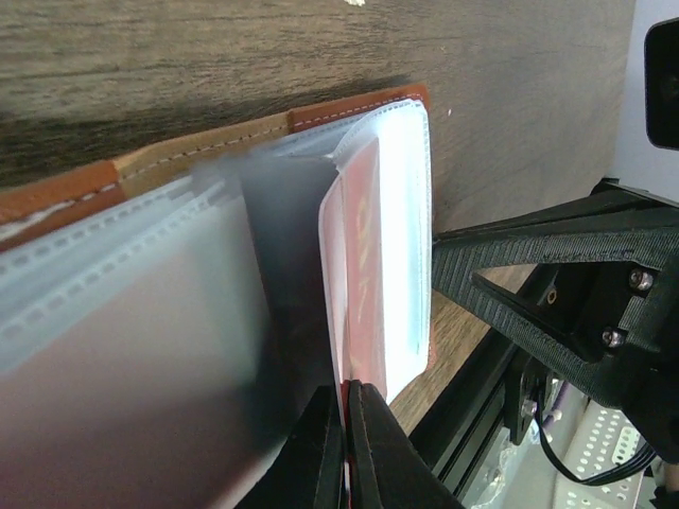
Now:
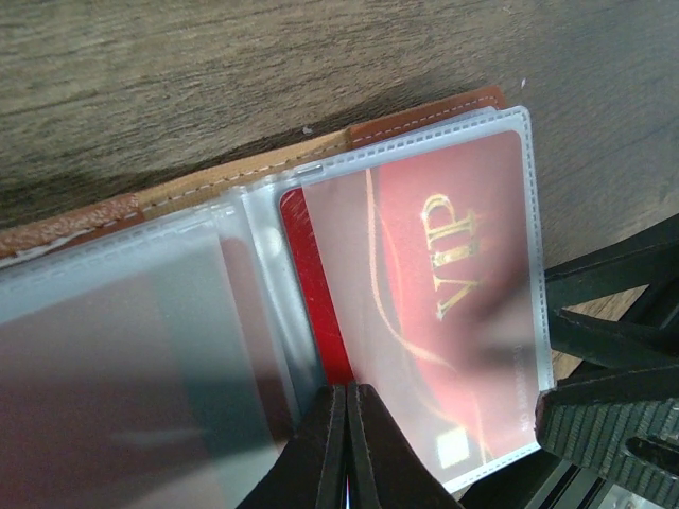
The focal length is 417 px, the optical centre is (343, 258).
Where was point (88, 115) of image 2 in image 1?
[108, 89]
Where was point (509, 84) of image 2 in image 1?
[440, 112]
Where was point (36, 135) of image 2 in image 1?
[56, 102]
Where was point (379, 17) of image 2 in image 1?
[354, 39]
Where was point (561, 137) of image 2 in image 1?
[471, 161]
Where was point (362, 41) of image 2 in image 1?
[340, 57]
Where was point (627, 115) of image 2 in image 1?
[514, 148]
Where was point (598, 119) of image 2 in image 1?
[496, 149]
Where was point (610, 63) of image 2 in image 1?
[506, 105]
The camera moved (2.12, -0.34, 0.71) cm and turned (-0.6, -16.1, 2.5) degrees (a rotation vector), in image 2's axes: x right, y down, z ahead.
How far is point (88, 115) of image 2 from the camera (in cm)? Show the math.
Match in image 1: (108, 89)
Lens distortion: small
Corrected for the turn = (108, 89) rotated by (0.6, 16.1, -2.5) degrees = (238, 109)
Parallax in x = 238 − 88 = 150 px
Pixels from centre = 238 − 343 = -105 px
Depth = (focal length × move right − pixels from centre × move ahead) ÷ parallax = (417 × 2.12 − (-105) × 0.71) ÷ 150 = (884.04 − (-74.55)) ÷ 150 = 958.59 ÷ 150 = 6.4 cm
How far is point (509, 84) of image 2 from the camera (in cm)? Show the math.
Match in image 1: (440, 112)
Lens distortion: small
Corrected for the turn = (440, 112) rotated by (0.6, 16.1, -2.5) degrees = (569, 83)
Parallax in x = 569 − 509 = 60 px
Pixels from centre = 569 − 343 = 226 px
Depth = (focal length × move right − pixels from centre × move ahead) ÷ parallax = (417 × 2.12 − 226 × 0.71) ÷ 60 = (884.04 − 160.46) ÷ 60 = 723.58 ÷ 60 = 12.1 cm
